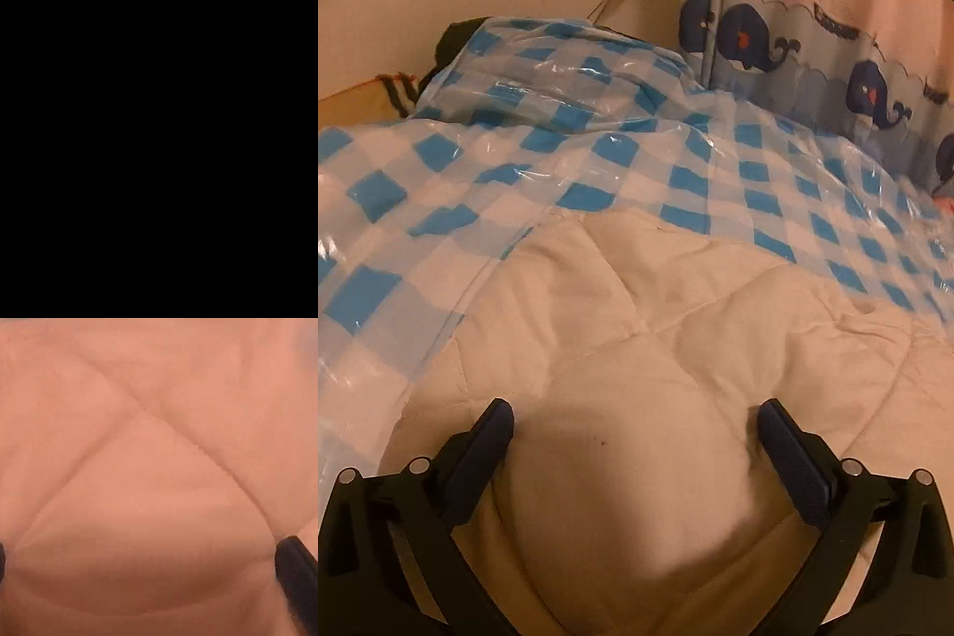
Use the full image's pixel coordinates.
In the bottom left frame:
### distance from camera to the spot at (123, 604)? (in cm) Digits only.
11.0

### Say which is more distant from the camera: the spot at (177, 433) or the spot at (120, 573).
spot at (177, 433)

### How far does the camera sit from the spot at (226, 550)? (in cm) Digits only.
11.9

### How far is the spot at (223, 454) from me, looking through this camera? (in cm) Digits only.
14.4

### From this vantage point, how far off is the spot at (68, 571)? (in cm) Digits only.
11.6

